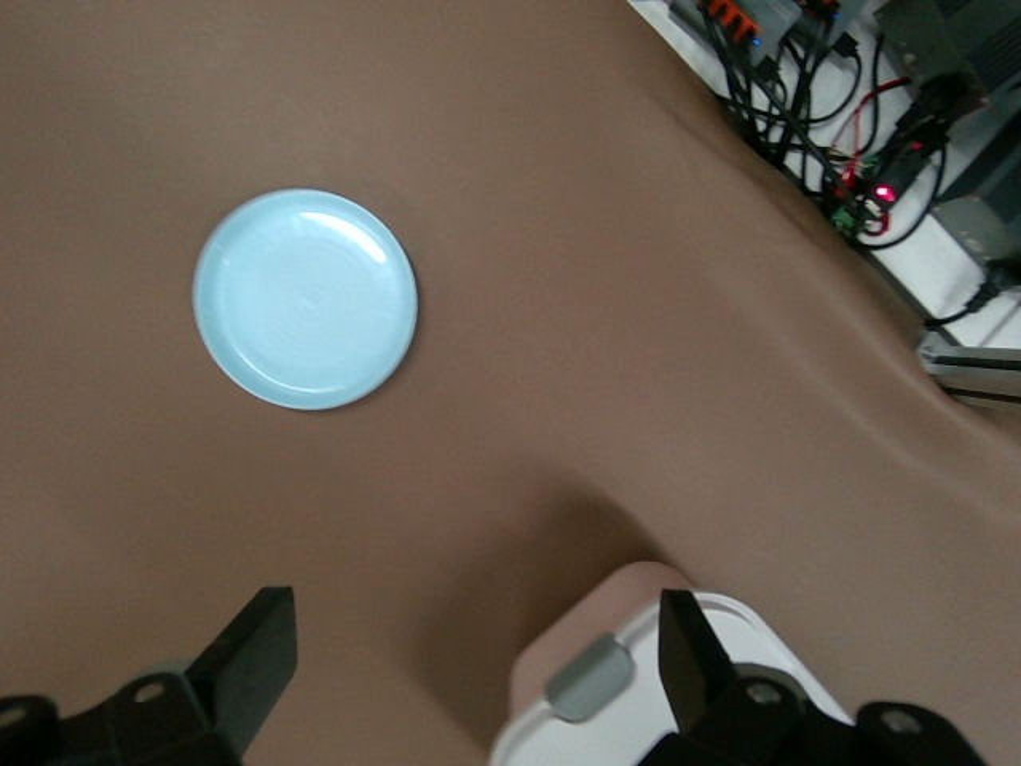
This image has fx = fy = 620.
[request] From this photo, how wide is the light blue plate?
1. 0.188m
2. 0.376m
[reply] 1
[request] Depth reading at the light blue plate?
1. 0.378m
2. 0.537m
[reply] 2
